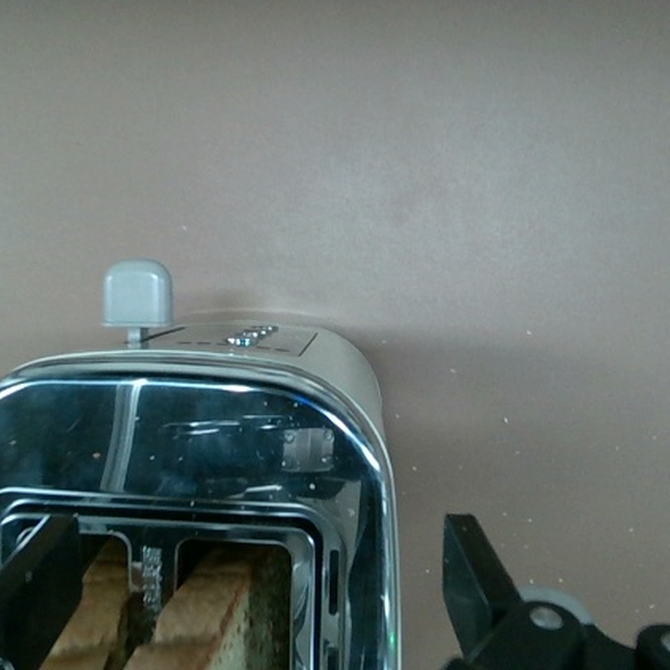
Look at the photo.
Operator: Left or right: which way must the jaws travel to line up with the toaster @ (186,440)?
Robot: Left.
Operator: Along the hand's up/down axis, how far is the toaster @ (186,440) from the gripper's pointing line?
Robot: Up 1.6 centimeters.
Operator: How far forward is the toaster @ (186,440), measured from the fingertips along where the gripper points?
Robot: Approximately 2.4 centimeters.
